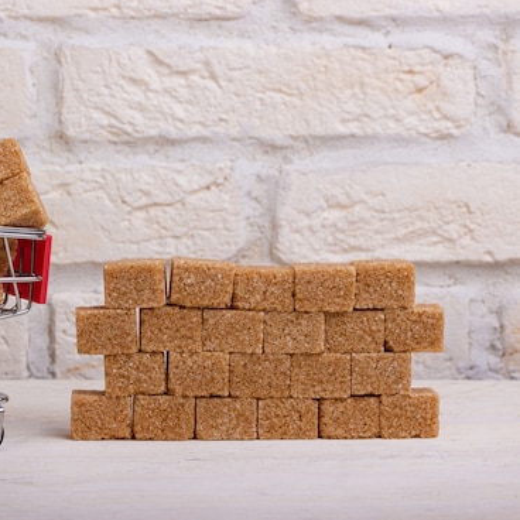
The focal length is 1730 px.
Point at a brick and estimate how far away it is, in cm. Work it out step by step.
Location: (264, 93)
Edge pixels: (64, 93), (474, 93)
Span in pixels = 474 - 64 = 410 px
Real span ≈ 14.7 cm
Depth = focal length × real span / span in pixels = 1730 × 14.7 / 410 = 62.0 cm
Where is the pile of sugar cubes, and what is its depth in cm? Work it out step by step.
Location: (257, 351)
Edge pixels: (82, 353), (441, 348)
Span in pixels = √((441 - 82)² + (353 - 348)²) = 359 px
Real span ≈ 10.4 cm
Depth = focal length × real span / span in pixels = 1730 × 10.4 / 359 = 50.1 cm
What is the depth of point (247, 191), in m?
0.620
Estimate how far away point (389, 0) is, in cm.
62.2
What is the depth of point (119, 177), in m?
0.619
